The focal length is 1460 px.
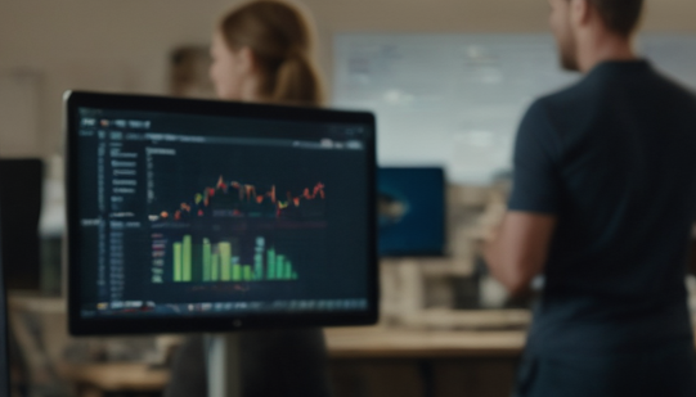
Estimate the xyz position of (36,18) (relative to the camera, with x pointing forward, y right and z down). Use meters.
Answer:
(7.69, -1.56, -0.91)

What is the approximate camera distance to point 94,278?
202 centimetres

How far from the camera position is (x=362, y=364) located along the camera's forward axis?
5.46 m

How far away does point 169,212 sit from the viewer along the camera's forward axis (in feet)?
6.81

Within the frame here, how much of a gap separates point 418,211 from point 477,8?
2680 millimetres

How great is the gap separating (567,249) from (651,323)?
23cm

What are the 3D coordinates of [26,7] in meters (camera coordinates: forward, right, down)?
(7.70, -1.61, -0.97)

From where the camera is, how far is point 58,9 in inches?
303

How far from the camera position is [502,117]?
7663 millimetres

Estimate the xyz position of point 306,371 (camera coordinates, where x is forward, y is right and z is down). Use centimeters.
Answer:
(270, -7, 32)

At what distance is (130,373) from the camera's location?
4.89m

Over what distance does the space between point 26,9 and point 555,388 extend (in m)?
5.37

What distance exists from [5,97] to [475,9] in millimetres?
2423

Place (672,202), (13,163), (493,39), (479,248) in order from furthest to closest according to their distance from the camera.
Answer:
(493,39), (479,248), (13,163), (672,202)

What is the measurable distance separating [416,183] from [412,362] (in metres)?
0.70

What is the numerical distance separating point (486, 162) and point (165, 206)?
18.7 feet

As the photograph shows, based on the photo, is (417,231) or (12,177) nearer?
(12,177)

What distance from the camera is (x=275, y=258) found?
218 centimetres

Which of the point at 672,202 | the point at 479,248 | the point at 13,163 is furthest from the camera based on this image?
the point at 479,248

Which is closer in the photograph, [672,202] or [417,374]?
[672,202]

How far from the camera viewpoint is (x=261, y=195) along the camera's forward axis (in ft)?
7.08

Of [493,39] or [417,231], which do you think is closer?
[417,231]

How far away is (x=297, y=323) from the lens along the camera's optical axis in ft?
7.20
